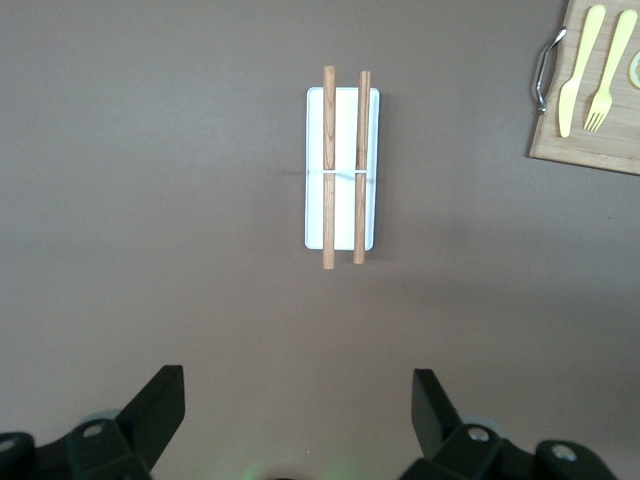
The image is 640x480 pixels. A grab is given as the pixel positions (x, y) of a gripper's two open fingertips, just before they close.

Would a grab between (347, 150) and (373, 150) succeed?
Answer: Yes

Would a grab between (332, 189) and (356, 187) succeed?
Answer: No

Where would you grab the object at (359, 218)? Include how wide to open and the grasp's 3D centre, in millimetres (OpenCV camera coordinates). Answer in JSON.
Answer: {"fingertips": [[346, 172], [372, 172]], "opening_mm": 35, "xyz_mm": [50, -97, 525]}

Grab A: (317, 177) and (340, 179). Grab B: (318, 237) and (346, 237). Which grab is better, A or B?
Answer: A

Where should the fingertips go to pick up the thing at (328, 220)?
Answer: [[315, 172], [343, 172]]

